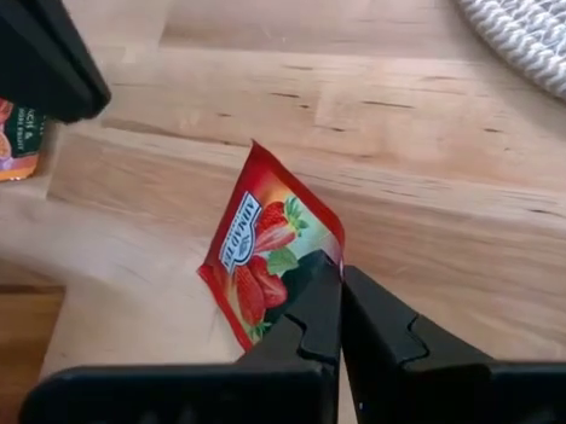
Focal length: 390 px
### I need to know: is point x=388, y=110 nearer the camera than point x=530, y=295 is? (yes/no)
no

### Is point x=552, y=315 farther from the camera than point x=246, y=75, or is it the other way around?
point x=246, y=75

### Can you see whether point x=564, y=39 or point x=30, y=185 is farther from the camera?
point x=30, y=185

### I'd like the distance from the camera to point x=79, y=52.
roughly 11.9 centimetres

